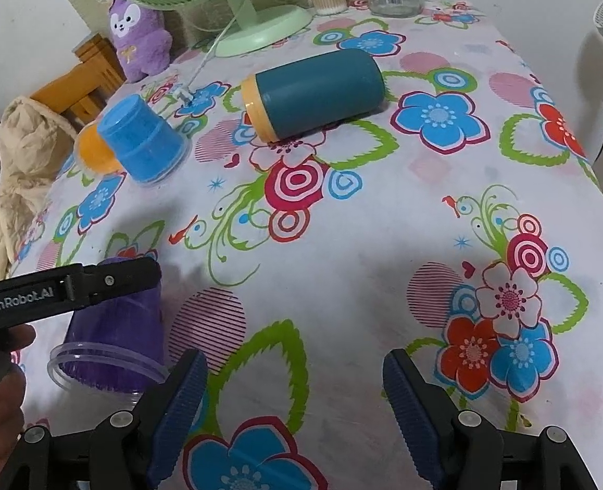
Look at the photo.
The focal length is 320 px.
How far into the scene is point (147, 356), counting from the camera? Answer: Looks like 156mm.
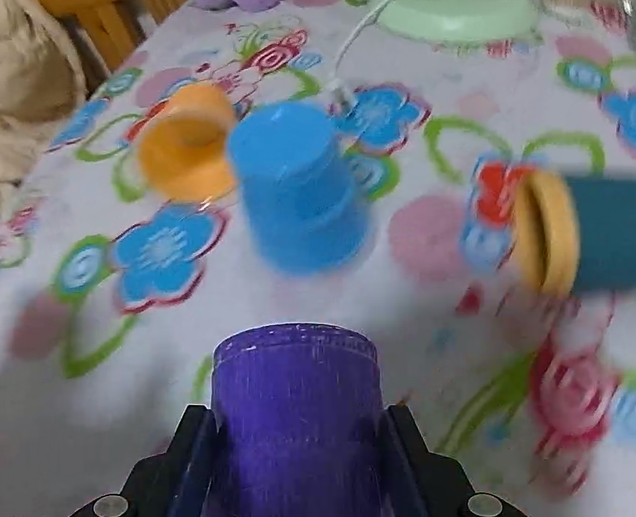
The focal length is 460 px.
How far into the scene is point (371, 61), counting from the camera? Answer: Looks like 375mm.
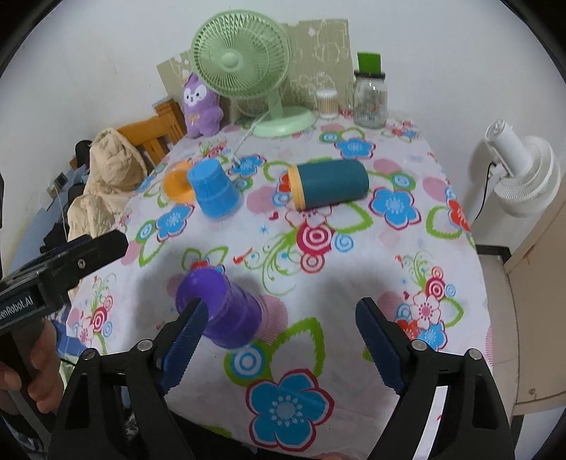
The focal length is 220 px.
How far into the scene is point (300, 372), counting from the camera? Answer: Looks like 189mm.
